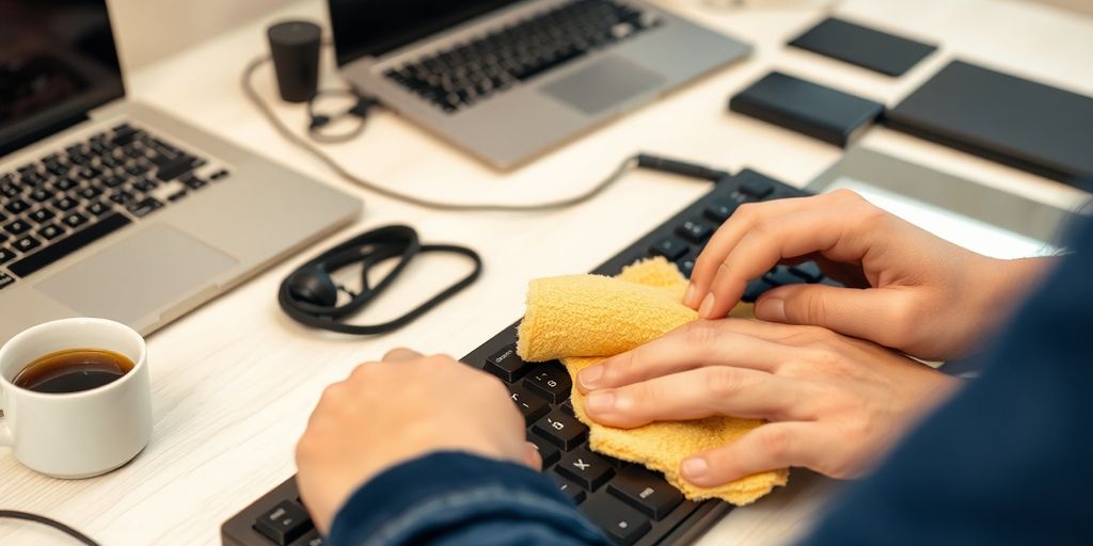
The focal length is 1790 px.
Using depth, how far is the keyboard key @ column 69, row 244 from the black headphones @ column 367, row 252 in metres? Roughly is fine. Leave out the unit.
0.2
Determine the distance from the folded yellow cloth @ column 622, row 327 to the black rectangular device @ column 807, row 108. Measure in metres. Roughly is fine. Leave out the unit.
0.4
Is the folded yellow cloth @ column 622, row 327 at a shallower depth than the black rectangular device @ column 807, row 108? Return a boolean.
True
